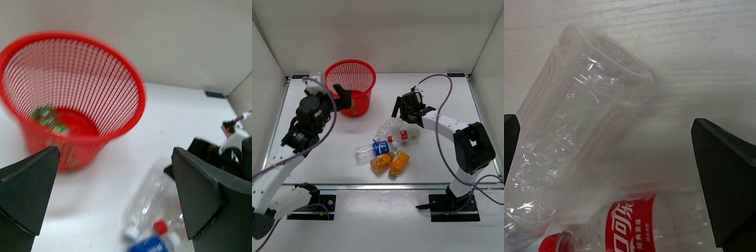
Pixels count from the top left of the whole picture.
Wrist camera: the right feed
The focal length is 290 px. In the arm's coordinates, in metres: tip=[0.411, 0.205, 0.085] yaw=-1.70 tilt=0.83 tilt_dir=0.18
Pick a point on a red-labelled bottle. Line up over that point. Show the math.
Red-labelled bottle: at (635, 237)
Spot straight below the gripper: (637, 107)
Error right in the picture: about 0.013 m
Error up in the picture: about -0.069 m
Picture right, in the arm's axes = (cos(yaw), sin(yaw)) = (cos(-1.70), sin(-1.70)) = (-0.129, -0.992)
Picture up, in the arm's axes = (-sin(yaw), cos(yaw)) = (0.992, -0.129)
Move = error right * picture right + error up * picture up = 0.013 * (-0.129, -0.992) + (-0.069) * (0.992, -0.129) = (-0.070, -0.004) m
Goal = tip + move = (0.411, 0.205) + (-0.070, -0.004) = (0.341, 0.201) m
Distance to move = sqrt((-0.070)^2 + (-0.004)^2) = 0.070 m
Lined up to begin with (within 0.02 m)? 0.070 >= 0.02, so no
